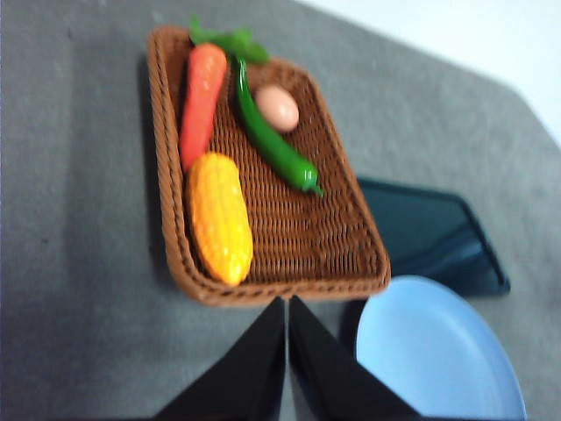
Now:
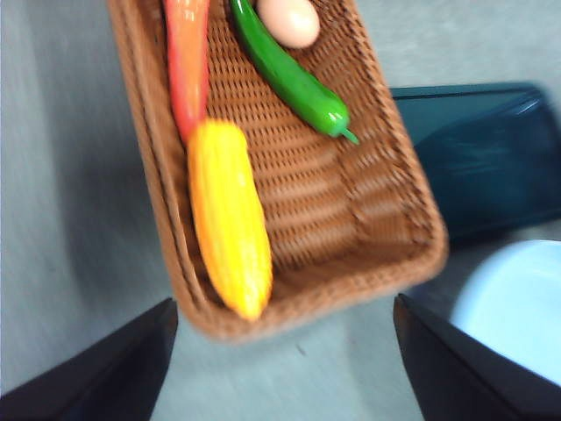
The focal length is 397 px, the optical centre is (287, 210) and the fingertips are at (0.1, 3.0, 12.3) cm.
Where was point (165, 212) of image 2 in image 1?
[171, 198]
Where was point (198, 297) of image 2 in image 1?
[189, 261]
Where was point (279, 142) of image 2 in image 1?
[260, 189]
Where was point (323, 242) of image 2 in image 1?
[289, 271]
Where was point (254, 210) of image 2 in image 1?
[242, 210]
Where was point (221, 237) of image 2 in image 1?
[217, 221]
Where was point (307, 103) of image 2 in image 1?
[286, 162]
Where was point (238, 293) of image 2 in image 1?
[225, 263]
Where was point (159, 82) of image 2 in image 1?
[174, 125]
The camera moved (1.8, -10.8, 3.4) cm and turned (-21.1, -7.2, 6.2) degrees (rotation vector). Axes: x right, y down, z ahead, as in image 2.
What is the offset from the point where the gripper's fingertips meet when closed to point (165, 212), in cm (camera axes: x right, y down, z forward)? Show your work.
Match in image 1: (171, 198)
Lens distortion: small
Without the rotation = (171, 198) rotated by (21.1, 7.2, -6.2) degrees = (208, 57)
Parallax in y = 57 - 212 = -155 px
Pixels from centre = 57 - 210 = -153 px
Depth = (focal length * move down - pixels from centre * move ahead) / parallax = (397 * (-10.8) - (-153) * 3.4) / (-155) = (-4287.6 - (-520.2)) / (-155) = -3767.4 / (-155) = 24.3 cm
Right of the camera = (x - centre x) * depth / focal length = (165 - 287) * 24.3 / 397 = -7.5 cm
Down from the camera = (y - centre y) * depth / focal length = (212 - 210) * 24.3 / 397 = 0.1 cm
Offset = (right, down, depth) - fingertips = (-7.5, 0.1, 24.3) - (0.1, 3.0, 12.3) = (-7.6, -2.9, 12.0) cm
Between the fingers? no
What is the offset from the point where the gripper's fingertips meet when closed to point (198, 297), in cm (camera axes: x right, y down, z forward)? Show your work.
Match in image 1: (189, 261)
Lens distortion: small
Without the rotation = (189, 261) rotated by (21.1, 7.2, -6.2) degrees = (238, 121)
Parallax in y = 121 - 297 = -176 px
Pixels from centre = 121 - 210 = -89 px
Depth = (focal length * move down - pixels from centre * move ahead) / parallax = (397 * (-10.8) - (-89) * 3.4) / (-176) = (-4287.6 - (-302.6)) / (-176) = -3985 / (-176) = 22.6 cm
Right of the camera = (x - centre x) * depth / focal length = (198 - 287) * 22.6 / 397 = -5.1 cm
Down from the camera = (y - centre y) * depth / focal length = (297 - 210) * 22.6 / 397 = 5.0 cm
Offset = (right, down, depth) - fingertips = (-5.1, 5.0, 22.6) - (0.1, 3.0, 12.3) = (-5.2, 2.0, 10.3) cm
Between the fingers? no
